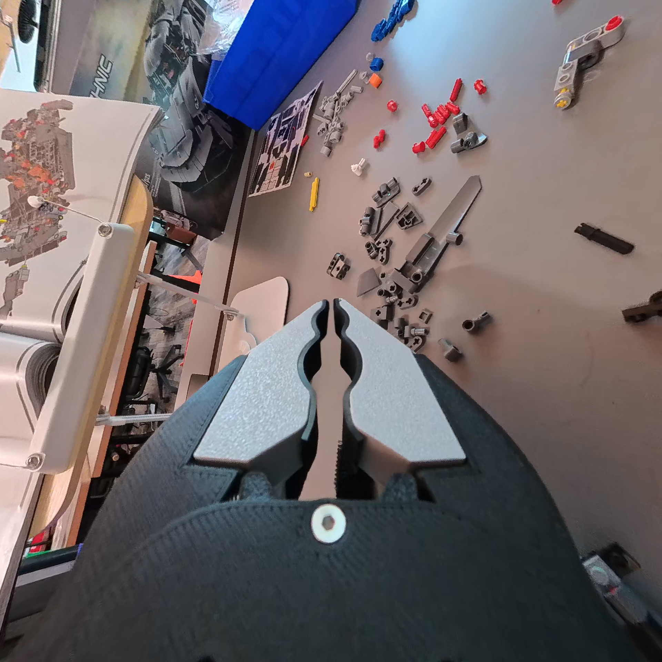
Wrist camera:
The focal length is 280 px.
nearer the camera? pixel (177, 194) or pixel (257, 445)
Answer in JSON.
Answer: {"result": "pixel (257, 445)"}
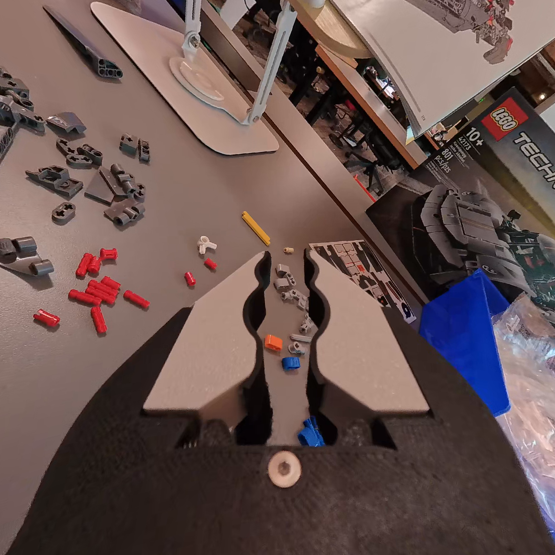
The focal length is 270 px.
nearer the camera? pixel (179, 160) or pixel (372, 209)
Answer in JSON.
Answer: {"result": "pixel (179, 160)"}
